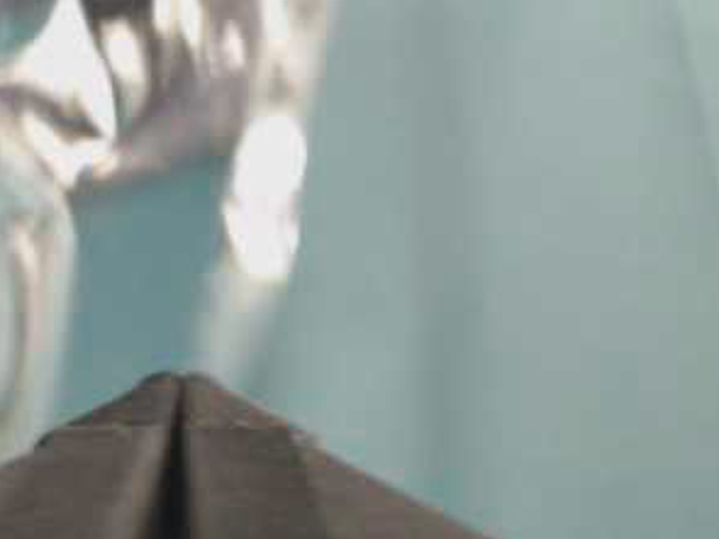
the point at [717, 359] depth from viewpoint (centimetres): 43.7
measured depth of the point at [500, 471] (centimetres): 40.0
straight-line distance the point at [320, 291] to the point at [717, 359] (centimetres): 11.1
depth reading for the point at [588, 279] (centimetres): 44.9
